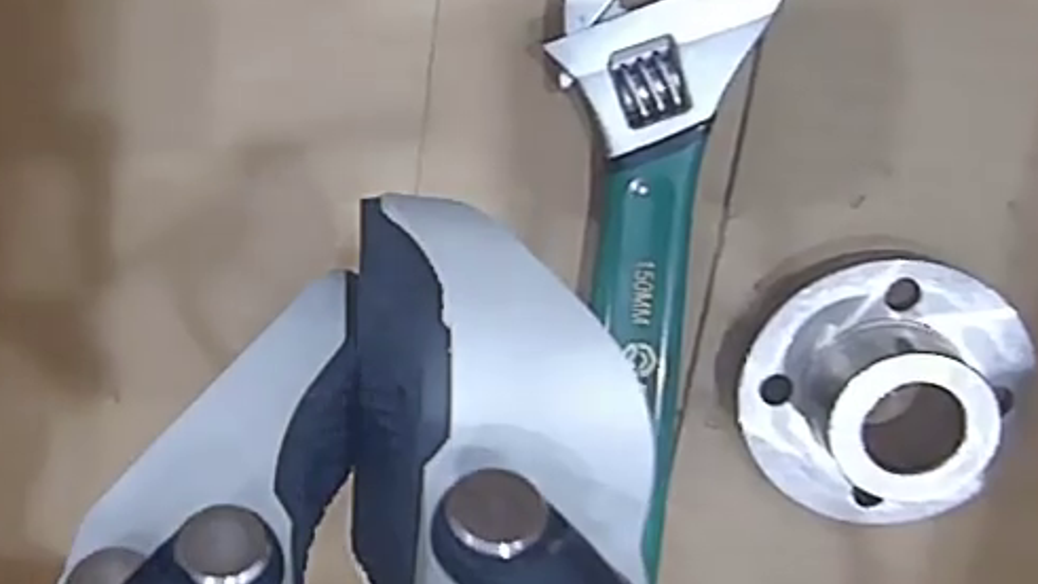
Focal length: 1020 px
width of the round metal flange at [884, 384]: 4.8 centimetres
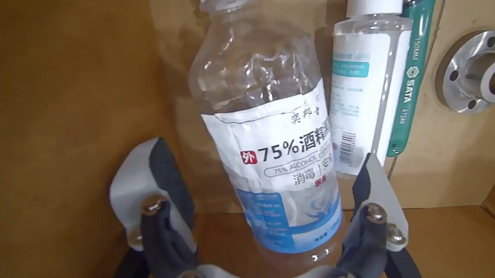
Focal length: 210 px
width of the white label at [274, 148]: 5.6 centimetres
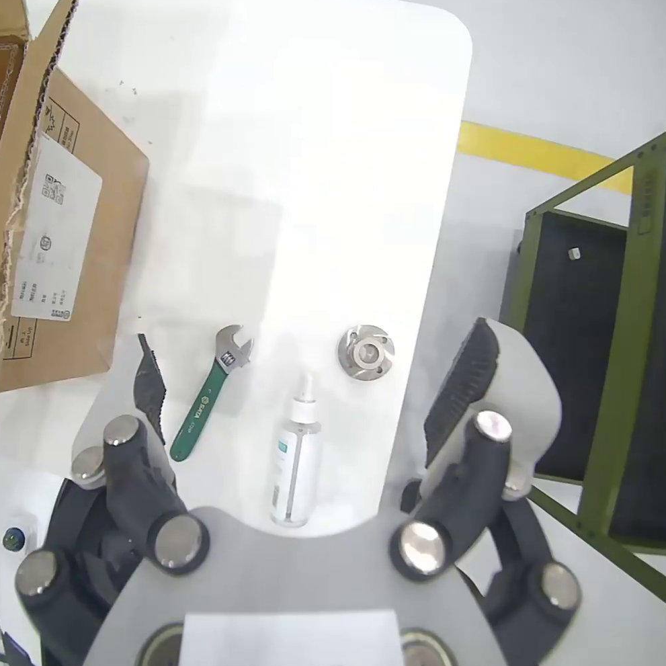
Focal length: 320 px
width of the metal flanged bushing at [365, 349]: 5.5 centimetres
